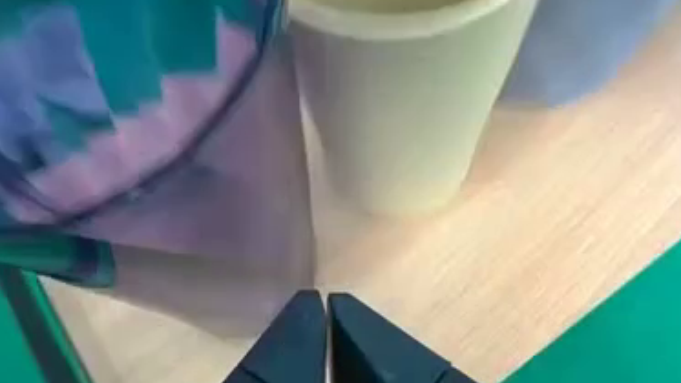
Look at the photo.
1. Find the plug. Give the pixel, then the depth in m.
I can't find the plug in this picture.
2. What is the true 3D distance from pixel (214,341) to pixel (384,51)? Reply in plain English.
Roughly 0.146 m.
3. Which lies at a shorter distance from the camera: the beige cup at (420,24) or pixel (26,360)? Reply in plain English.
The beige cup at (420,24), it seems.
